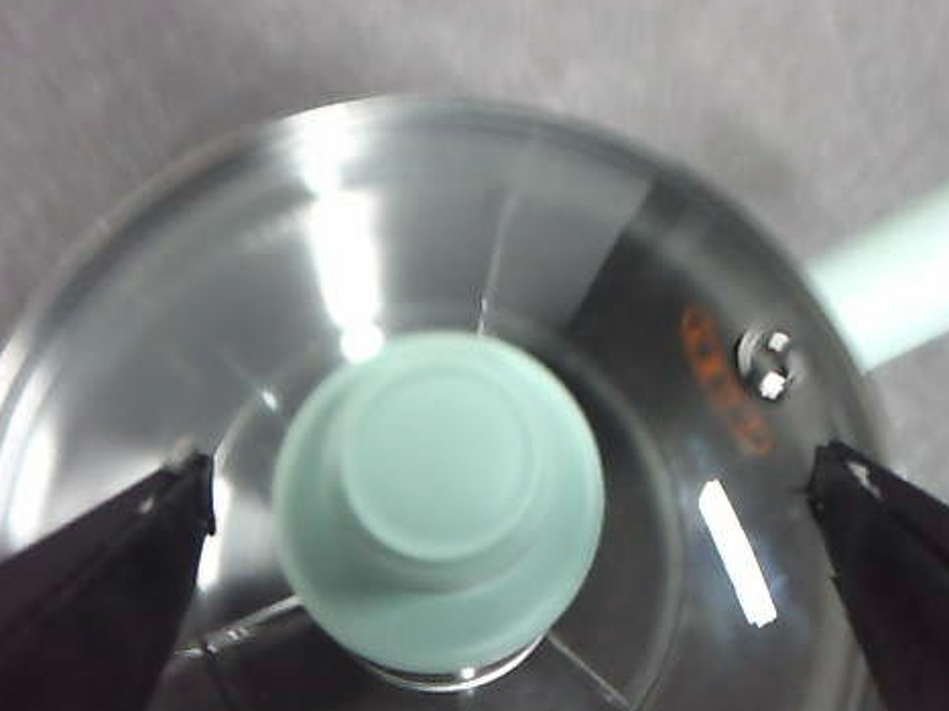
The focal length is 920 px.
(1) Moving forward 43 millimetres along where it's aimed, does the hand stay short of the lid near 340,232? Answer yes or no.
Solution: yes
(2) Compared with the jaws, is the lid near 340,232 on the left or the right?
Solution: left
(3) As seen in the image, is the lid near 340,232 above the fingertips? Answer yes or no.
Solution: yes
